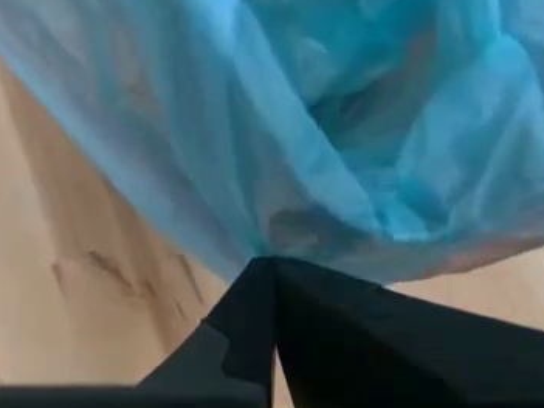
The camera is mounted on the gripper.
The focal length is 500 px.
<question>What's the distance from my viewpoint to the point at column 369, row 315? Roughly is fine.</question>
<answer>About 3 inches</answer>
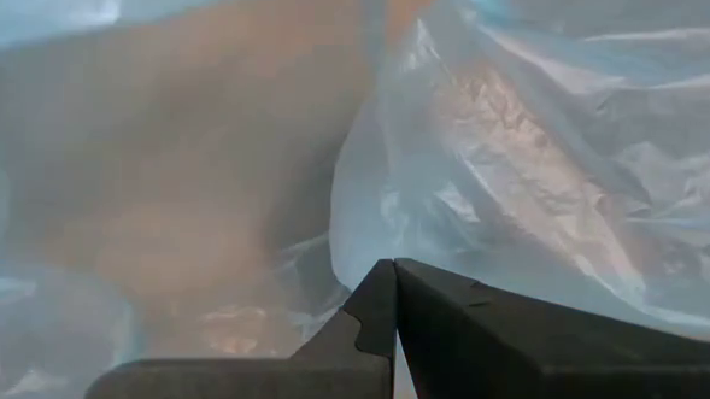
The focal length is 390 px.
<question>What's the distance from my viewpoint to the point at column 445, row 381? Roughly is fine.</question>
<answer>About 3 inches</answer>
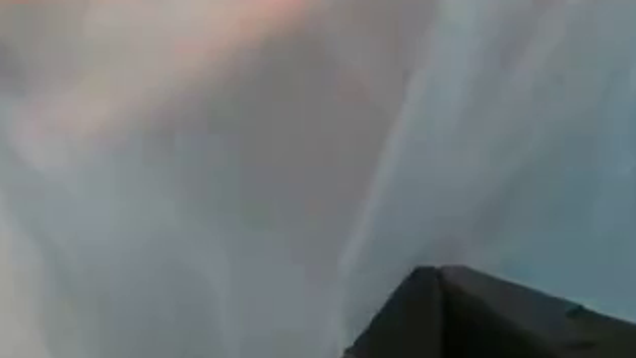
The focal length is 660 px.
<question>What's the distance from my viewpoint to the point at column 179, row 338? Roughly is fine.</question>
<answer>About 6 inches</answer>
